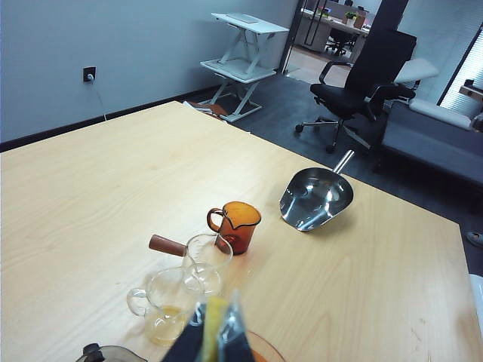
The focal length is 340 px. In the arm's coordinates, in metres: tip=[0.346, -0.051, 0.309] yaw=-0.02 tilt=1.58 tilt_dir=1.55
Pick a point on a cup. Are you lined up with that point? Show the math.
Cup: pixel (240, 216)
Going straight down, the gripper lands at: (213, 323)
Gap right in the picture: about 0.027 m
Gap up in the picture: about 0.350 m
Picture right, in the arm's axes = (cos(yaw), sin(yaw)) = (cos(-0.02), sin(-0.02)) = (1.000, -0.020)
Picture up, in the arm's axes = (-sin(yaw), cos(yaw)) = (0.020, 1.000)
Move = gap right * picture right + gap up * picture up = 0.027 * (1.000, -0.020) + 0.350 * (0.020, 1.000) = (0.034, 0.349) m
New position = tip + move = (0.346, -0.051) + (0.034, 0.349) = (0.380, 0.298) m
Length of the move = sqrt(0.034^2 + 0.349^2) = 0.351 m
Lined up (within 0.02 m)? 0.351 >= 0.02, so no
